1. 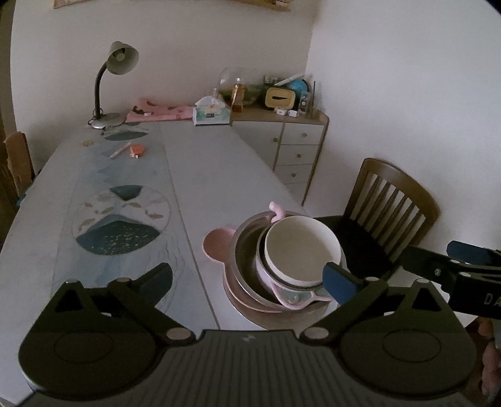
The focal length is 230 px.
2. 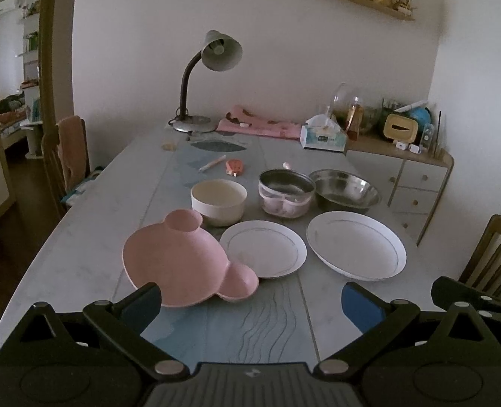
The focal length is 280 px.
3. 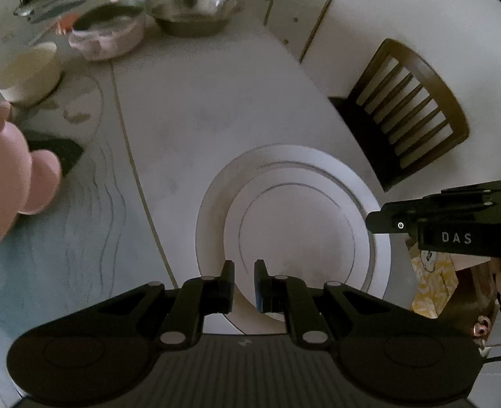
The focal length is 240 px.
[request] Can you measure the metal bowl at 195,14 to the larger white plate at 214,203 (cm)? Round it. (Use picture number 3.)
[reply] approx. 41 cm
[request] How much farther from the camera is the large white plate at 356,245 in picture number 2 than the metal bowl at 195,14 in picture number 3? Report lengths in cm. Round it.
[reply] 19 cm
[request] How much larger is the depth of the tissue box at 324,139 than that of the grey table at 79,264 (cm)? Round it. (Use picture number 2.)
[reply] approx. 58 cm
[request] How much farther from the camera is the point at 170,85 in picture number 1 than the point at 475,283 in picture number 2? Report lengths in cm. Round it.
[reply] 30 cm
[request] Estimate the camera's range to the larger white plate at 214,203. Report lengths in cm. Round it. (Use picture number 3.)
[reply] approx. 21 cm
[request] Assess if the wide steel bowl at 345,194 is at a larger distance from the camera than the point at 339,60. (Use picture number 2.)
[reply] no
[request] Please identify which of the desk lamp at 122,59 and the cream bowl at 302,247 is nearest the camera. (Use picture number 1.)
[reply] the cream bowl
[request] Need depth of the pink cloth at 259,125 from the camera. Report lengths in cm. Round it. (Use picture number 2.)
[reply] approx. 121 cm
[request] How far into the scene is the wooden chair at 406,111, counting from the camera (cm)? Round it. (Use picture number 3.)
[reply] approx. 75 cm
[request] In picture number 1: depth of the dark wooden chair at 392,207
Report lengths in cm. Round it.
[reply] approx. 97 cm
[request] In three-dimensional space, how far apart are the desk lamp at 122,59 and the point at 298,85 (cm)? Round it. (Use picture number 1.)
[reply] approx. 103 cm
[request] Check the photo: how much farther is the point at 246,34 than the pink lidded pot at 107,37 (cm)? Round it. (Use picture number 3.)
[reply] approx. 16 cm
